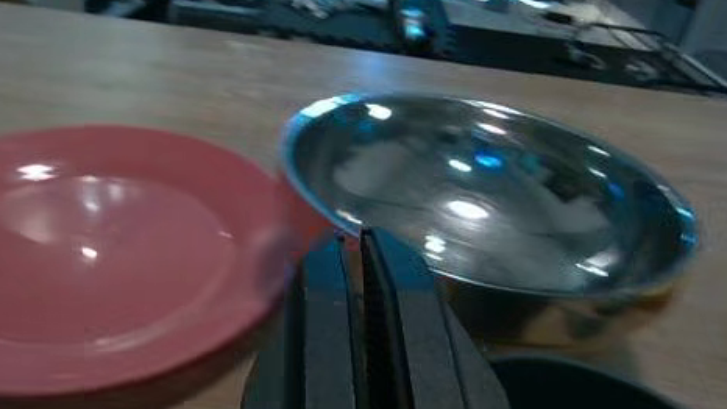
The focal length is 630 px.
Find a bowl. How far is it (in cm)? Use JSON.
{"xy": [556, 242], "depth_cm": 27.7}
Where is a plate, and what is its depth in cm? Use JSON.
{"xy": [74, 258], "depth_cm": 29.1}
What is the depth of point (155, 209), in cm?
32.8
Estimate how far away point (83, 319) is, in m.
0.255
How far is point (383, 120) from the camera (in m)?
0.301
